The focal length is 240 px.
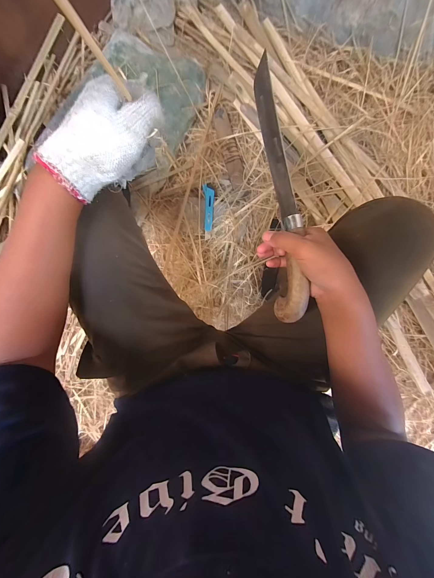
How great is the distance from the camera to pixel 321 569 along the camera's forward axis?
14.9 centimetres

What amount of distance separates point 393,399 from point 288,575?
0.839ft

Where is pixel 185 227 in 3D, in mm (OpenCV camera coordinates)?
(-95, -186, 728)

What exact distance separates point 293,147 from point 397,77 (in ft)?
0.946

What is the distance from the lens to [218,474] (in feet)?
0.648

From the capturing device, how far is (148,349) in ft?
1.171

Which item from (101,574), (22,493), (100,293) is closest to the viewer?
(101,574)

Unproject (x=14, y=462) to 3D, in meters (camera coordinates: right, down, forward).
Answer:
(-0.168, 0.145, 0.198)

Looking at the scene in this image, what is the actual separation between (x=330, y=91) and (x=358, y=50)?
11.5 cm

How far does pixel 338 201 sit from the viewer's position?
24.66 inches

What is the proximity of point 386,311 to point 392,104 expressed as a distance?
1.936 ft

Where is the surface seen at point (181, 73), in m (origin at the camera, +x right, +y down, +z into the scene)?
(-0.100, -0.601, 0.679)

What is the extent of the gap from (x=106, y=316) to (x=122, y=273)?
63 millimetres

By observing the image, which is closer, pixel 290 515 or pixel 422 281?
pixel 290 515

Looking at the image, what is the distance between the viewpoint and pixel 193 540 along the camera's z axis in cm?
15.6

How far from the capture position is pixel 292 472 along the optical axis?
0.674ft

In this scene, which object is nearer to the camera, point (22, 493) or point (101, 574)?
point (101, 574)

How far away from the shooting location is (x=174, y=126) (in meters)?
0.706

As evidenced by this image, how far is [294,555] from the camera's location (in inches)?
5.97

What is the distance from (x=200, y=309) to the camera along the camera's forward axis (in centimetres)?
75.1

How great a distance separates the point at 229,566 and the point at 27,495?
0.164 metres

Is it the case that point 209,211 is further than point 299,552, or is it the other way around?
point 209,211

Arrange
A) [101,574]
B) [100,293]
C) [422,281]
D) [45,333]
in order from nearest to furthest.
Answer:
[101,574] → [45,333] → [100,293] → [422,281]
